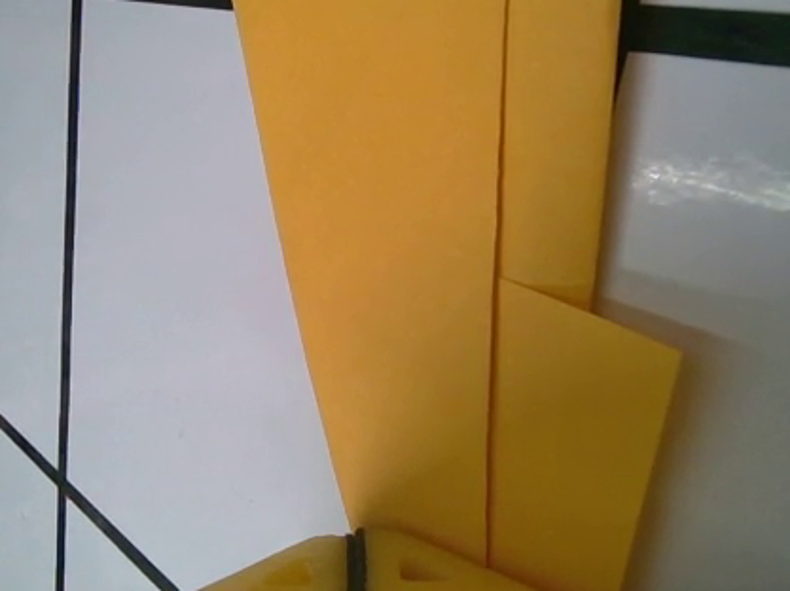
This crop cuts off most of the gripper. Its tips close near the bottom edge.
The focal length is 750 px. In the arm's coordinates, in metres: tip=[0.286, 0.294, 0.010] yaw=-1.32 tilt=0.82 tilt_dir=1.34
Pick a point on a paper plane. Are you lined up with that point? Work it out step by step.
Paper plane: at (383, 218)
Spot straight below the gripper: (382, 568)
Offset right in the image ≈ 0.006 m
Offset up in the image ≈ 0.044 m
Image right, in the arm's axes = (cos(yaw), sin(yaw)) = (cos(-1.32), sin(-1.32)) = (0.248, -0.969)
Image up, in the arm's axes = (-sin(yaw), cos(yaw)) = (0.969, 0.248)
Move = offset right × image right + offset up × image up = 0.006 × (0.248, -0.969) + 0.044 × (0.969, 0.248) = (0.044, 0.005) m
New position = tip + move = (0.286, 0.294) + (0.044, 0.005) = (0.330, 0.299) m
Length of the move = √(0.044² + 0.005²) = 0.044 m
Lined up (within 0.02 m)? 0.044 ≥ 0.02, so no
